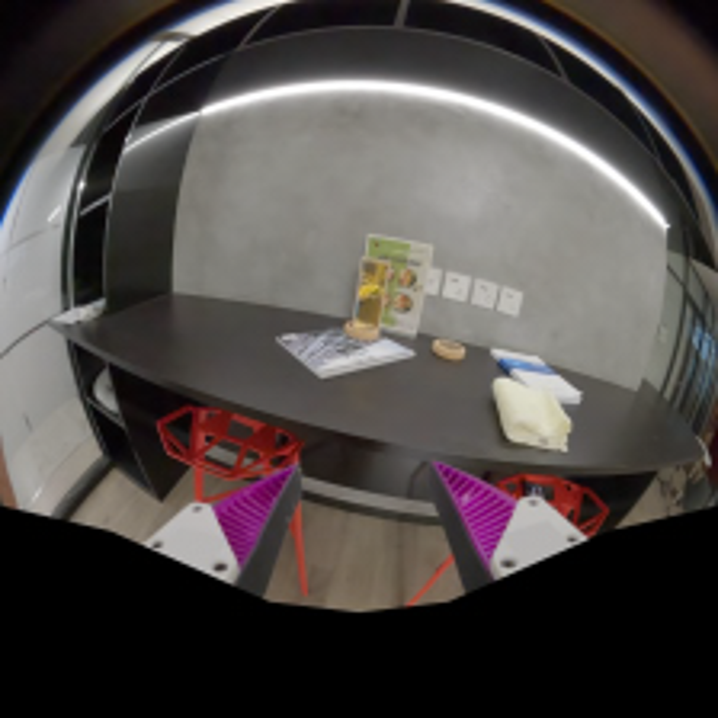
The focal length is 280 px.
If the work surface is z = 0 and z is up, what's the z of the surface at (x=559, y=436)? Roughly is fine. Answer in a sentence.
Its height is 2cm.

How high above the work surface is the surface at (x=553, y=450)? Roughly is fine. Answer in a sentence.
Its height is 0cm.

